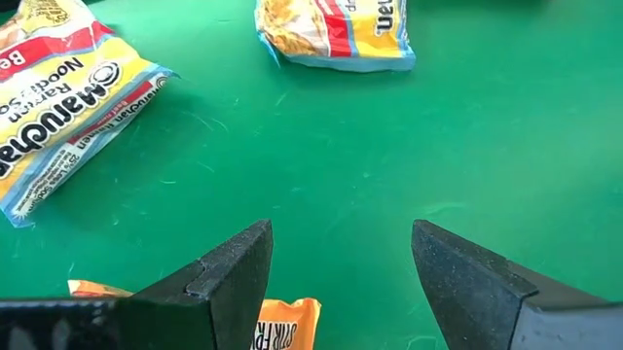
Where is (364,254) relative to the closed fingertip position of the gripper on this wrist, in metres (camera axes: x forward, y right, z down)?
(0.101, 0.024, 0.032)

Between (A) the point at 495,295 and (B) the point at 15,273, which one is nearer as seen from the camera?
(A) the point at 495,295

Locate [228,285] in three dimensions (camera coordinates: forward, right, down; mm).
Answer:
(67, -18, 23)

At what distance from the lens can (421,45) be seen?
0.823ft

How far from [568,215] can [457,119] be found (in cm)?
10.2

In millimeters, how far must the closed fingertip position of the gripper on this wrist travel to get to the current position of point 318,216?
107

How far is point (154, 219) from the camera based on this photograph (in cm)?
21.3

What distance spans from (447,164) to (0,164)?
28.1 centimetres

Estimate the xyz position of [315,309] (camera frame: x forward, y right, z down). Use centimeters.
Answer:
(16.1, 0.1, 6.7)

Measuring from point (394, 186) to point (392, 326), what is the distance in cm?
9.2

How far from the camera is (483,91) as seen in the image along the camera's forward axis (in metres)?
0.242

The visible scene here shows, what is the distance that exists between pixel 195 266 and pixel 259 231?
0.082 ft

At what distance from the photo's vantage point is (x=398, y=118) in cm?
23.5

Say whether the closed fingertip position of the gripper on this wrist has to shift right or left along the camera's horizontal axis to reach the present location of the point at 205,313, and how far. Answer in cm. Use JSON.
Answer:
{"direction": "left", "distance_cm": 3.0}

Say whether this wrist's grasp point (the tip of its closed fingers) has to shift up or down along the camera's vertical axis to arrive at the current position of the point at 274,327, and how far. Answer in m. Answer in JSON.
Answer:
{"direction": "down", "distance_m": 0.057}

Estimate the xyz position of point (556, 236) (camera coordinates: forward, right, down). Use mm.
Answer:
(216, 168, 41)

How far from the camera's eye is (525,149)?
0.231 metres

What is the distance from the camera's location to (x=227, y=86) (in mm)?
238

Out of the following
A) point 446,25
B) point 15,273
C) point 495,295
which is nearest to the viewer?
point 495,295

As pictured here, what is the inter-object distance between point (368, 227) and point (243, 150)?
0.337 ft

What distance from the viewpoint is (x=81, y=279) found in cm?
20.2

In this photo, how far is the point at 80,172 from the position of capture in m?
0.220

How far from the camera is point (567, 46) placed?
25.5 centimetres

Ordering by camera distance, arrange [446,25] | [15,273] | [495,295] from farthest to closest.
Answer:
1. [446,25]
2. [15,273]
3. [495,295]

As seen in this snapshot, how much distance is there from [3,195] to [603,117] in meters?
0.412

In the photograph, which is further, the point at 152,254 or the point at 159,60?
the point at 159,60

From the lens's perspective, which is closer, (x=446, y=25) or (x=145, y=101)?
(x=145, y=101)
